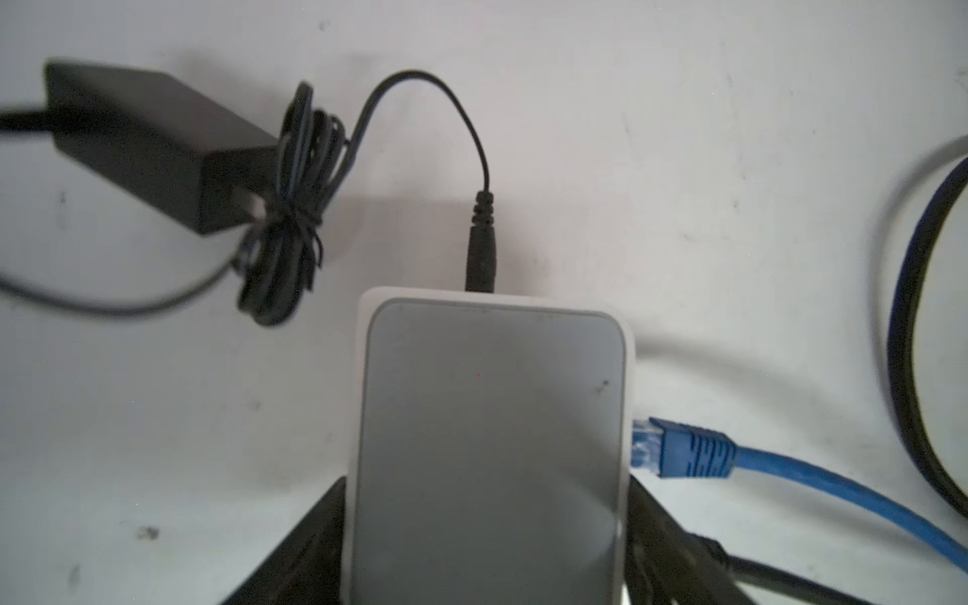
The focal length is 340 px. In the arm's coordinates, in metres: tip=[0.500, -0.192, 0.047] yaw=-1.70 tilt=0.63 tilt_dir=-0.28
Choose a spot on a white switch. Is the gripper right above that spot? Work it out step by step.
White switch: at (492, 399)
Spot straight below the gripper: (478, 491)
Error right in the picture ≈ 0.002 m
Error up in the picture ≈ 0.025 m
Picture right, in the arm's axes = (cos(yaw), sin(yaw)) = (cos(-1.70), sin(-1.70)) = (-0.129, -0.992)
Picture up, in the arm's axes = (-sin(yaw), cos(yaw)) = (0.992, -0.129)
Move = error right × picture right + error up × picture up = 0.002 × (-0.129, -0.992) + 0.025 × (0.992, -0.129) = (0.025, -0.005) m
New position = tip + move = (0.500, -0.192) + (0.025, -0.005) = (0.525, -0.197) m
Length of the move = √(0.025² + (-0.005)²) = 0.025 m
Lined up (within 0.02 m)? 0.025 ≥ 0.02, so no
